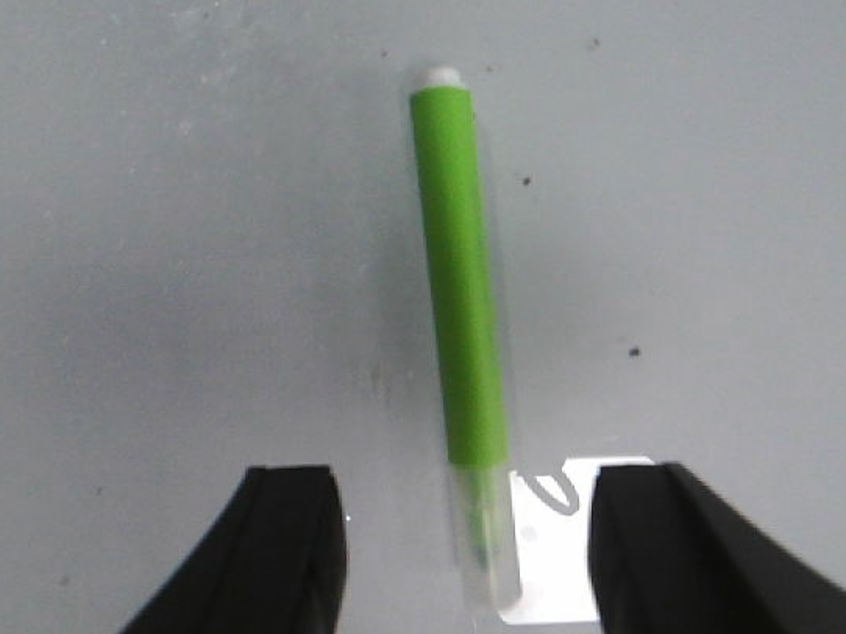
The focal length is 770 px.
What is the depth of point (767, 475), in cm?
21.6
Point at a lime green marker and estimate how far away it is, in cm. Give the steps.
Position in the image: (464, 313)
Edges: (438, 69), (491, 563)
Size in the image = √((491 − 438)² + (563 − 69)²) = 497 px
Physical size ≈ 13.8 cm
Distance from the camera = focal length × physical size ÷ size in the image = 770 × 13.8 ÷ 497 = 21.4 cm
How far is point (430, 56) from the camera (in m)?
0.21
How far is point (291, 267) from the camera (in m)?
0.21
